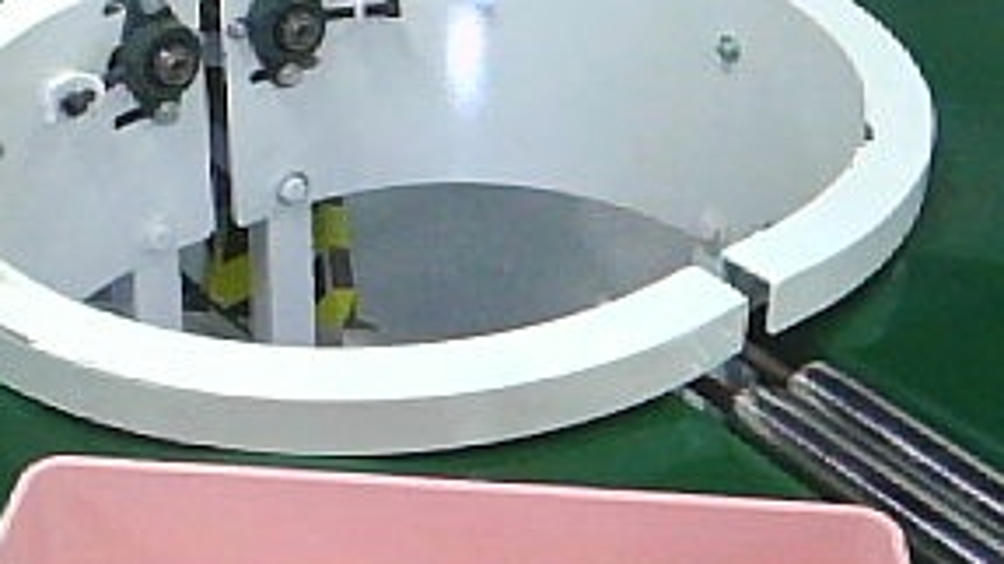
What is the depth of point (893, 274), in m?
0.931
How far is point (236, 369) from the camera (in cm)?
80.7
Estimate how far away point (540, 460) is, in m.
0.803
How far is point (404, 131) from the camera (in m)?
1.375
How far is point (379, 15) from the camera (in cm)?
131.6
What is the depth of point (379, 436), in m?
0.788
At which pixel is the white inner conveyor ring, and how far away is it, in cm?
(313, 176), 136.1 cm
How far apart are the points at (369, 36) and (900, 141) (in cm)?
47.3
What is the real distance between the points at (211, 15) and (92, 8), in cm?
10.0
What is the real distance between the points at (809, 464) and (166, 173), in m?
0.613
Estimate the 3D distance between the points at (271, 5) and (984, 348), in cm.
58.6
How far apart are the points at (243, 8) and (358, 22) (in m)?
0.098
